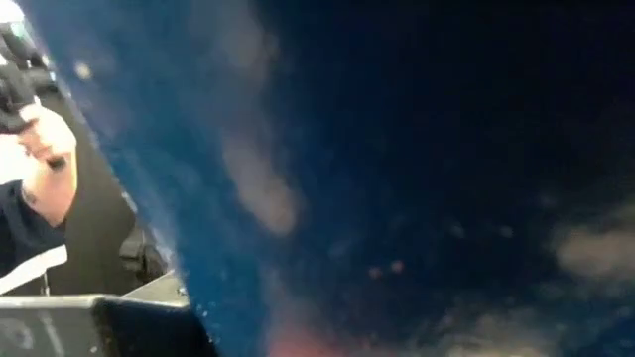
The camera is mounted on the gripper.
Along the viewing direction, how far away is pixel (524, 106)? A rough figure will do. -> around 41 mm
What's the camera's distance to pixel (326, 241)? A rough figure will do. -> around 53 mm
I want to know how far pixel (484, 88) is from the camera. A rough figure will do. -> around 42 mm
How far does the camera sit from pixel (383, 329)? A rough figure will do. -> around 57 mm
